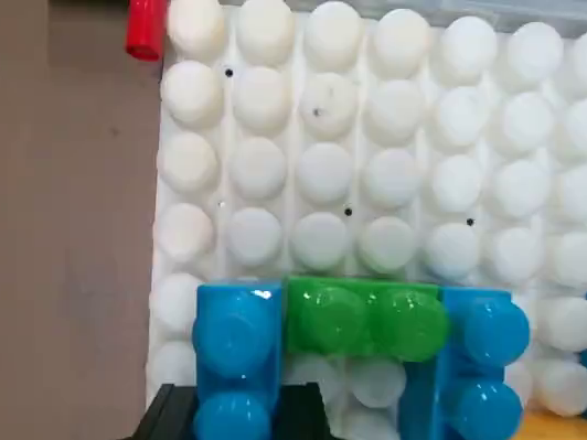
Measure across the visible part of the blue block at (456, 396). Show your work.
Physical size ~ 4.9 cm
Edges: (405, 391), (520, 403)
Size in pixels = sqrt((520 - 405)**2 + (403 - 391)**2) = 116 px
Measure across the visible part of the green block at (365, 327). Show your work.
Physical size ~ 3.0 cm
Edges: (364, 355), (369, 280)
Size in pixels = sqrt((369 - 364)**2 + (355 - 280)**2) = 75 px
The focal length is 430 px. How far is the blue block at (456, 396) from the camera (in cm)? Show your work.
Distance = focal length * physical size / size in pixels = 430 * 4.9 / 116 = 18.2 cm
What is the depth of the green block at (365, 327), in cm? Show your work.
Distance = focal length * physical size / size in pixels = 430 * 3.0 / 75 = 17.2 cm
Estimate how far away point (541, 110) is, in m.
0.197
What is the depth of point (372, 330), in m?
0.166
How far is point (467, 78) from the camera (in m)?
0.198
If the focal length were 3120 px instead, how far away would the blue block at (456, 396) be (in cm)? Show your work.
Distance = focal length * physical size / size in pixels = 3120 * 4.9 / 116 = 131.8 cm
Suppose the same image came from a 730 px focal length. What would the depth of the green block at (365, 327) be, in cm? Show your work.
Distance = focal length * physical size / size in pixels = 730 * 3.0 / 75 = 29.2 cm
